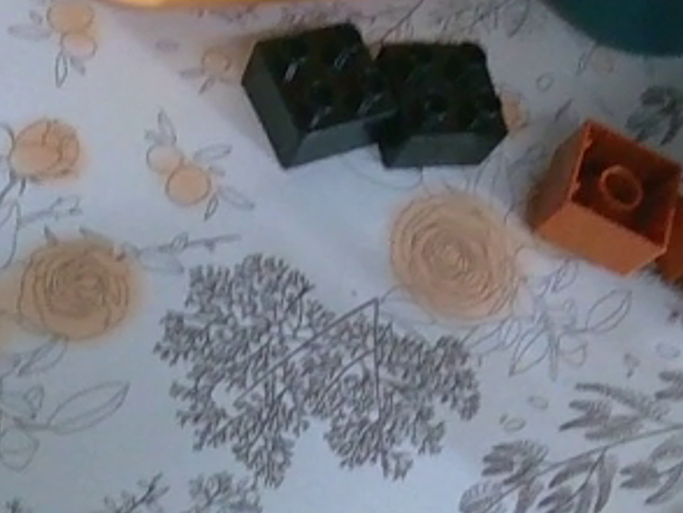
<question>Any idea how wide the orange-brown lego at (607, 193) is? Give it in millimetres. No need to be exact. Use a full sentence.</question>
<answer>The breadth of the orange-brown lego at (607, 193) is about 36 mm.</answer>
